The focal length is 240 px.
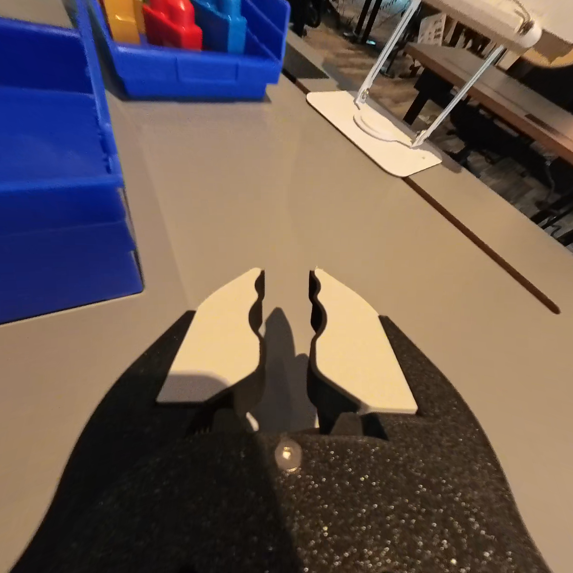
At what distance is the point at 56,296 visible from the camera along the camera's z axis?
14.2 cm

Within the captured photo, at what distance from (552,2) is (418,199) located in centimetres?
23.0

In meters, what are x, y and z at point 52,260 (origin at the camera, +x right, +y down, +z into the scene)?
(-0.115, -0.013, 0.119)

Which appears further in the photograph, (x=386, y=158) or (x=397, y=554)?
(x=386, y=158)

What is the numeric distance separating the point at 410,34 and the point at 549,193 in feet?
9.184

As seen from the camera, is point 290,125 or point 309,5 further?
point 309,5

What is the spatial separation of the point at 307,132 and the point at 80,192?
34.1 cm

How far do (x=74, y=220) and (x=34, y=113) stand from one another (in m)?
0.245

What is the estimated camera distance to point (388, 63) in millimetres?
3565

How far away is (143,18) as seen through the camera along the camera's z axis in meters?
0.322

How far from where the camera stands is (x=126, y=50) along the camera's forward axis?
0.795ft

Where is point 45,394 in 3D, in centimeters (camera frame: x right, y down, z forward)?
(-13.5, 6.0, 13.4)

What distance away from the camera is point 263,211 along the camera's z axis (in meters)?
0.251

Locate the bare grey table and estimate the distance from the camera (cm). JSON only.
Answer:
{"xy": [279, 186], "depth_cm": 27.8}

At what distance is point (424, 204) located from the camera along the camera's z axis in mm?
338

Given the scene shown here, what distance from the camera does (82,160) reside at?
0.222 m

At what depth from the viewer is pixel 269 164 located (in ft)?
0.961

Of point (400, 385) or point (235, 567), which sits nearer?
point (235, 567)
